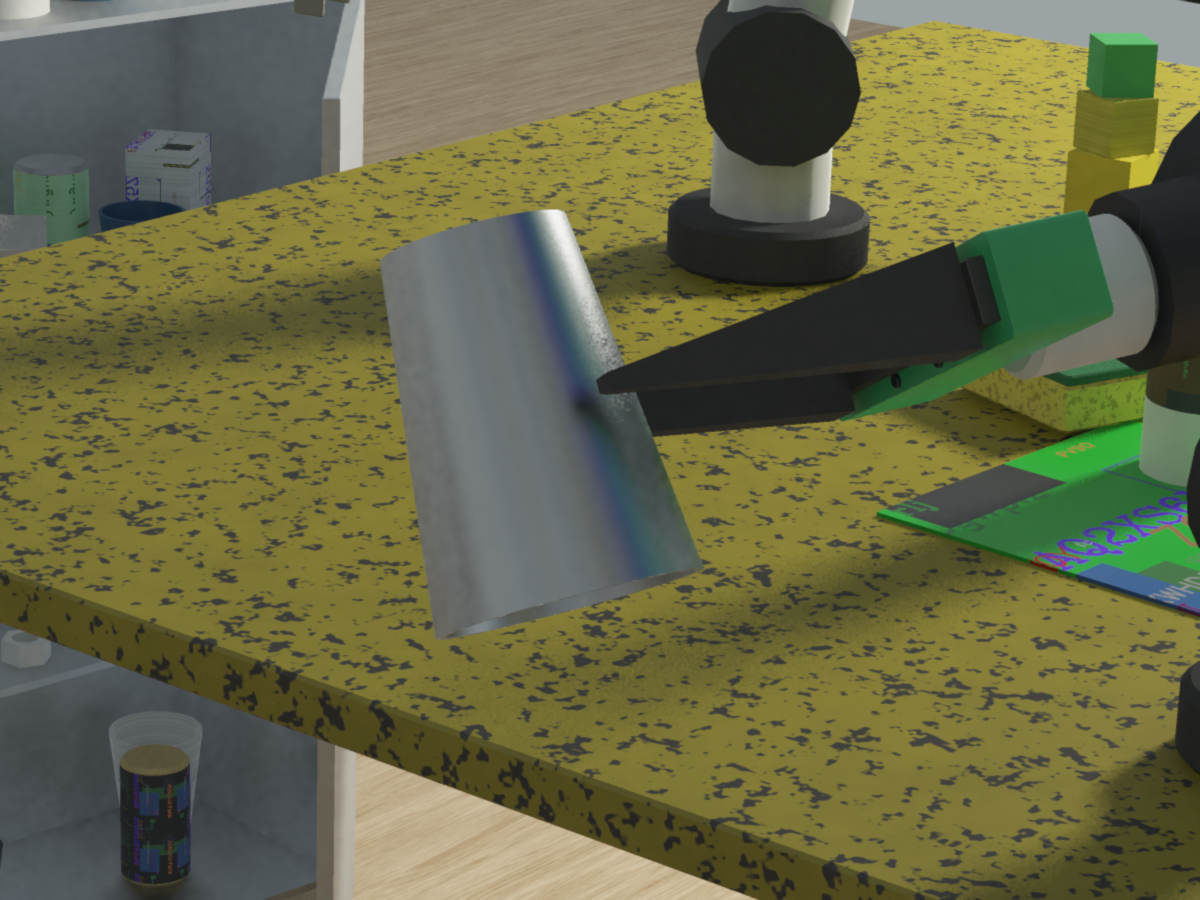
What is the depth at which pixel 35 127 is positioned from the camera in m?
3.125

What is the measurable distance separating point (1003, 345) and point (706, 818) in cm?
41.3

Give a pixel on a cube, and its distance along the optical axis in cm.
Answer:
(1115, 125), 217.8 cm

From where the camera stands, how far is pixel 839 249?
2.132m

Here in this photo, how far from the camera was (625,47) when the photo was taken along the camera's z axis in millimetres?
6962

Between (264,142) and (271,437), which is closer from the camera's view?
(271,437)

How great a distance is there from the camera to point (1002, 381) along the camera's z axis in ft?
6.228

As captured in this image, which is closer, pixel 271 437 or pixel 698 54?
pixel 271 437

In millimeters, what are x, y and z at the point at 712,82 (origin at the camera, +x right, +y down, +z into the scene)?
(69, -225, 2094)

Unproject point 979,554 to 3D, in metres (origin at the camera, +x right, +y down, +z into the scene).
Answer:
(0.187, 0.051, 1.683)

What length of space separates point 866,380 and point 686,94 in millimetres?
1561

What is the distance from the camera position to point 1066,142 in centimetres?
252.4

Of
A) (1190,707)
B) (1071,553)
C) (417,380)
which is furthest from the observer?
(1071,553)

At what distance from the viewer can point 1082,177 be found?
2.200 meters

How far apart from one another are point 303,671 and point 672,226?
712mm

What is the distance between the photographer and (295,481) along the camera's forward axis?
1753 millimetres

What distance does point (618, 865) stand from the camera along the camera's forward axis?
3333 millimetres

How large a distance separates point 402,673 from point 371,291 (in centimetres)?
60.9
